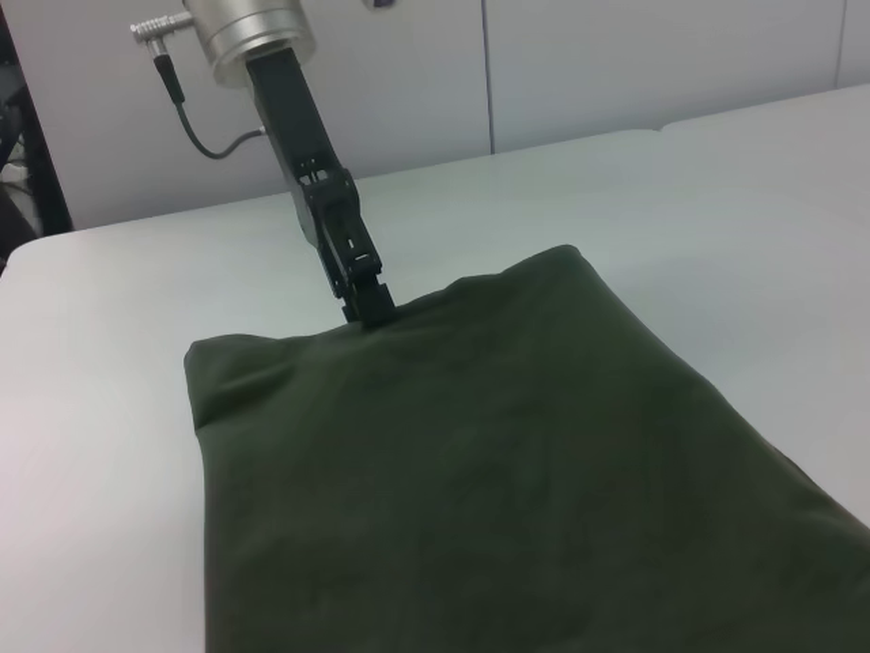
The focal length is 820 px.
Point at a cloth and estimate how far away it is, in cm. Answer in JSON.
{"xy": [496, 472], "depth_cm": 36.1}
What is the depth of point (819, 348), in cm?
43.0
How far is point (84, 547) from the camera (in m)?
0.353
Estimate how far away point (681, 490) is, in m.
0.341
